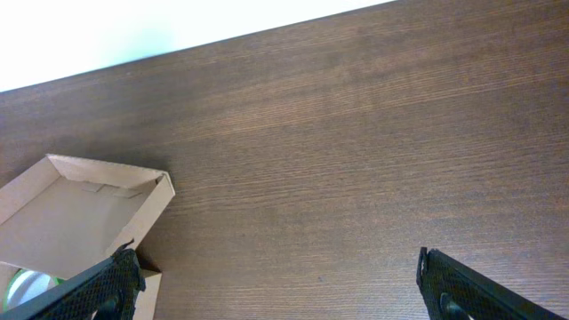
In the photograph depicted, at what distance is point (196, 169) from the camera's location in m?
0.402

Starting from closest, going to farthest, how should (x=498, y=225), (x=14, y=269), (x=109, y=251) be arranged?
(x=109, y=251) < (x=498, y=225) < (x=14, y=269)

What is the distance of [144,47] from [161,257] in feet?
1.014

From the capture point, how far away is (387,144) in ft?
1.156

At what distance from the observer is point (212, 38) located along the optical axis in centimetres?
43.1

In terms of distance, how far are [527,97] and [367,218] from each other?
0.755 ft

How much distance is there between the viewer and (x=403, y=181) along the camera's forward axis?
340 millimetres

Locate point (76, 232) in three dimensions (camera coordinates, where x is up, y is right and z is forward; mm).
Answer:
(-86, -241, 334)

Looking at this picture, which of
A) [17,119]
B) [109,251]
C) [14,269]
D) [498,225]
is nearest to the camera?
[109,251]

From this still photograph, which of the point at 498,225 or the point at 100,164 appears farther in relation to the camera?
the point at 100,164

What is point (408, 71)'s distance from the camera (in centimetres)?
36.4

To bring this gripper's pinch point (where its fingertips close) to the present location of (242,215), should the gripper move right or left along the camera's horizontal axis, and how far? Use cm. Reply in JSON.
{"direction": "left", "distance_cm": 5.1}

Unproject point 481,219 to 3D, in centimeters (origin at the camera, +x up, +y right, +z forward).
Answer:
(-6.6, 22.0, 31.5)

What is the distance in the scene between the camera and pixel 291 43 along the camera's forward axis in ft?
1.337

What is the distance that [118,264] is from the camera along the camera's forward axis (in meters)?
0.082

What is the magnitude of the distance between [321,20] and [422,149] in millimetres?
223

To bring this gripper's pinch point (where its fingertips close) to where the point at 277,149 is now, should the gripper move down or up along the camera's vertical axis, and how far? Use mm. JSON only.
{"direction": "up", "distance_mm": 47}

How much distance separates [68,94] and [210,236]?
1.162ft

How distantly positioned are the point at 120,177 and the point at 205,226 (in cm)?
13.4

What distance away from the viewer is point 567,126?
314 millimetres

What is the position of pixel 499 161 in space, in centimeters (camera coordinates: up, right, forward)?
(-0.3, 24.5, 32.2)

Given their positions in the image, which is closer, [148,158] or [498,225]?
[498,225]

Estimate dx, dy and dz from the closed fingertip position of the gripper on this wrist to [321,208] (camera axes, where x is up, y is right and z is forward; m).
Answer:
(-0.026, 0.049, 0.260)

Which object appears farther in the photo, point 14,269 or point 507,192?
point 14,269

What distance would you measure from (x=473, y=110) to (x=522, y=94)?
55mm

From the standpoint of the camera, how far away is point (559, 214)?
300 millimetres

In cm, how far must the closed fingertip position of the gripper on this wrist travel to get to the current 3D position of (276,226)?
27.2
